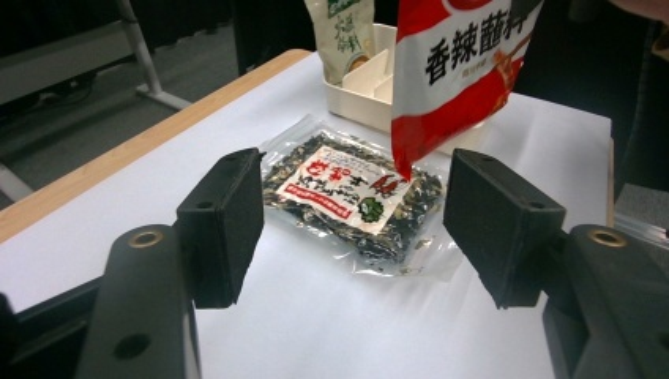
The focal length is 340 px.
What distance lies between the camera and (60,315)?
64 millimetres

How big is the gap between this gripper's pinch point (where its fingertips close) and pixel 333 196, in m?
0.250

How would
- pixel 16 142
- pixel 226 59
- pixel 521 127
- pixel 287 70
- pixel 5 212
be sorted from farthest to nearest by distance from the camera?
pixel 226 59 > pixel 16 142 > pixel 287 70 > pixel 521 127 > pixel 5 212

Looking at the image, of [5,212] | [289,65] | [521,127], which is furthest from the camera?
[289,65]

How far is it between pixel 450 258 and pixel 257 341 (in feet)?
0.610

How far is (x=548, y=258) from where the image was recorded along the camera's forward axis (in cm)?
7.6

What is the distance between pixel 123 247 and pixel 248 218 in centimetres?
3.1

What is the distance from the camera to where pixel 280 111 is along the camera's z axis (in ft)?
1.671

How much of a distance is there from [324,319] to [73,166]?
1.574m

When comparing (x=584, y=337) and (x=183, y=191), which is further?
(x=183, y=191)

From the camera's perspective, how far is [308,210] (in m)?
0.340

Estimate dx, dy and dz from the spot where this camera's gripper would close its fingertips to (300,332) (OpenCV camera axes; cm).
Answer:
(-3.1, 11.7, 16.2)

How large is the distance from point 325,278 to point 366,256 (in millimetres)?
42

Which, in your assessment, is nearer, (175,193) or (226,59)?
(175,193)

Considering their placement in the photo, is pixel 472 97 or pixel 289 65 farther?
pixel 289 65

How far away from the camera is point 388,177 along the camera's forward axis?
1.263ft

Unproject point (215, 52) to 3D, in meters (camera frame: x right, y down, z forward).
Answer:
(-0.779, -0.896, 2.232)

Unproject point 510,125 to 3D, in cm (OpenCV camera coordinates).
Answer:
(25.4, -9.3, 49.3)

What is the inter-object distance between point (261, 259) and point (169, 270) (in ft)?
0.861

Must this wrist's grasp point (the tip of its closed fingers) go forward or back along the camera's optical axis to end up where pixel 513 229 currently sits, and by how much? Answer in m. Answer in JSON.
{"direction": "back", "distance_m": 0.029}

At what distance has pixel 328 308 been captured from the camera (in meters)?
0.285

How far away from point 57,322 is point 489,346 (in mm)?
283

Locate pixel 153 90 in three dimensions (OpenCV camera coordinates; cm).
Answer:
(-93.4, -51.2, 176.2)

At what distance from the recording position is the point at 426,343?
266mm

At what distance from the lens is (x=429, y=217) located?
346mm

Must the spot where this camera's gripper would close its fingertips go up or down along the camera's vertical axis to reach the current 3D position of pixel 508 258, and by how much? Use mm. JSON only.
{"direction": "down", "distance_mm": 21}

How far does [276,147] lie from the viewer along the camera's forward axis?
0.423 metres
